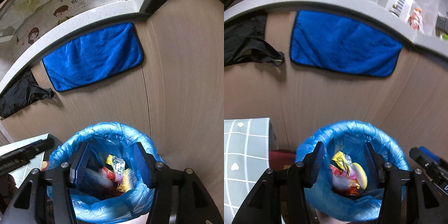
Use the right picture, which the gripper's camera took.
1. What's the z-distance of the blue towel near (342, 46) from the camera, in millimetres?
Close to 255 mm.
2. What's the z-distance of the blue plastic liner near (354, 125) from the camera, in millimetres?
Close to 259 mm.
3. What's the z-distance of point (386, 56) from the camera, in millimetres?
Close to 284 mm.
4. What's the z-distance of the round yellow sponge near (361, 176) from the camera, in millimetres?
Close to 284 mm.
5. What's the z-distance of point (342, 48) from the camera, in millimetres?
Close to 259 mm.
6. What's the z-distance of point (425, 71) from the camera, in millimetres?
Close to 227 mm.
